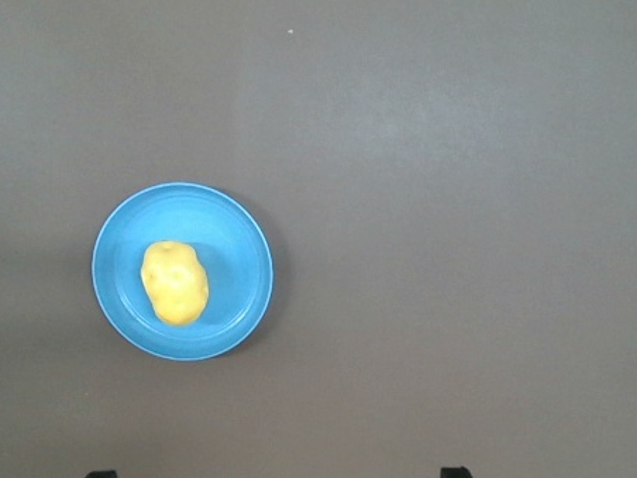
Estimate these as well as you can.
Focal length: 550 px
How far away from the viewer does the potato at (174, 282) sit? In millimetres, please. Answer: 558 millimetres
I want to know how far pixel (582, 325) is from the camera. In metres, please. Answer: 0.630 metres
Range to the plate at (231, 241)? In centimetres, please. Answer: 60.6 centimetres
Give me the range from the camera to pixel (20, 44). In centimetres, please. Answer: 58.9 centimetres
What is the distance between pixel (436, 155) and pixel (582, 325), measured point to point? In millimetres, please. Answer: 263 millimetres
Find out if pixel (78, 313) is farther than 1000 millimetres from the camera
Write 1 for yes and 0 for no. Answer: 0
